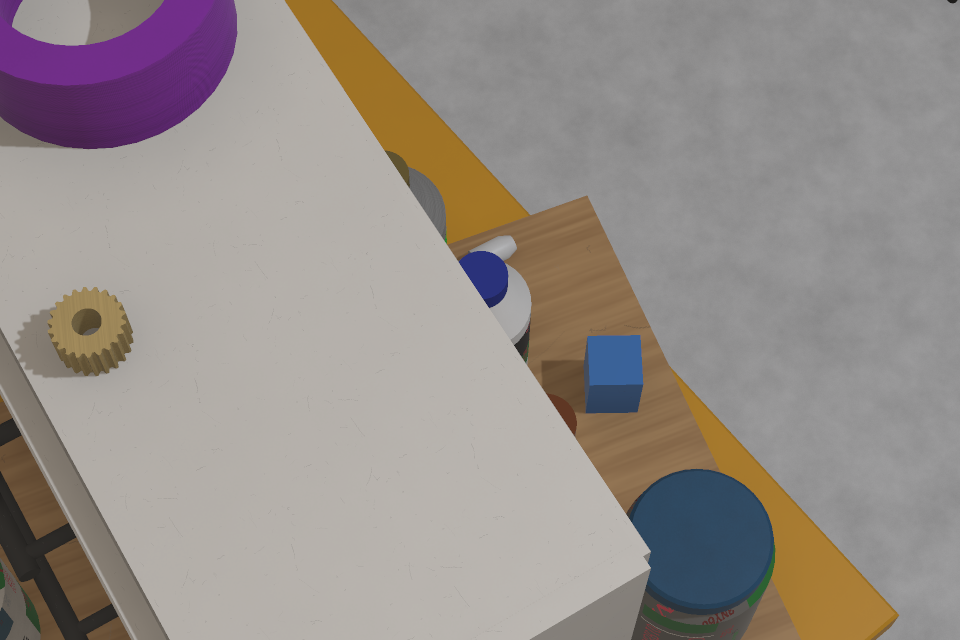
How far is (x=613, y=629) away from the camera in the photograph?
0.744 m

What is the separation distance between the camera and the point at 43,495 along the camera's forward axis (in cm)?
112.7

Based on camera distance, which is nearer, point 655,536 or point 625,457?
point 655,536

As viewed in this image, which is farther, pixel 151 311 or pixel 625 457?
pixel 625 457

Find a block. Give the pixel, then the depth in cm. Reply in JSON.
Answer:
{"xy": [613, 374], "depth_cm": 111.4}

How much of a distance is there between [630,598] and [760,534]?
0.302 metres

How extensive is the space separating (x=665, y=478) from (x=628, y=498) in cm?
11.4

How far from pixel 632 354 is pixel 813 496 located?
990mm

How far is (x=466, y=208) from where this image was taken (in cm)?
121.1

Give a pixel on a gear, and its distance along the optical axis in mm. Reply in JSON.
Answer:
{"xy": [83, 319], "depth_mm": 723}

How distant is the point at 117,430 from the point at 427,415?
116mm

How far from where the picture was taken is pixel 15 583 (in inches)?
40.95

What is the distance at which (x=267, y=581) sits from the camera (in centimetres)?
69.0

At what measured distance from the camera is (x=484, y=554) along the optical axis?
0.694 meters

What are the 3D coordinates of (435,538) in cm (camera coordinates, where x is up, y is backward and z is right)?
(-8.0, -69.7, -1.6)

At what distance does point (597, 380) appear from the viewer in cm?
111.2

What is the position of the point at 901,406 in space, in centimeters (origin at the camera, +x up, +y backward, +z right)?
(-9.5, -210.1, 46.5)

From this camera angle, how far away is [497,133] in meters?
2.246

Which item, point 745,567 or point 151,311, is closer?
point 151,311
